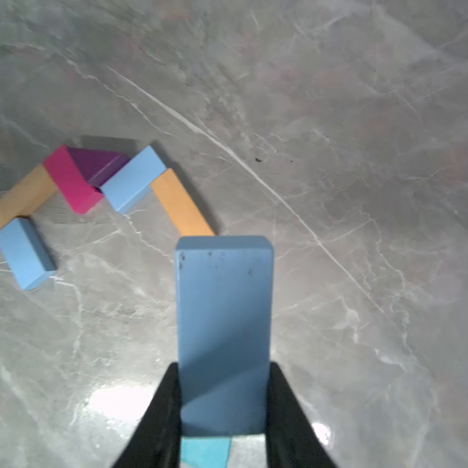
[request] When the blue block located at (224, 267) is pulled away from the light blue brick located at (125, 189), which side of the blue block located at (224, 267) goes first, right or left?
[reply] right
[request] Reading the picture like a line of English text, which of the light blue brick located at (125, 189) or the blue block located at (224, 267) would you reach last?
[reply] the blue block
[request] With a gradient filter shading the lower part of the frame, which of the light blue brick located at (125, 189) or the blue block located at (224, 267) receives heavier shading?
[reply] the blue block
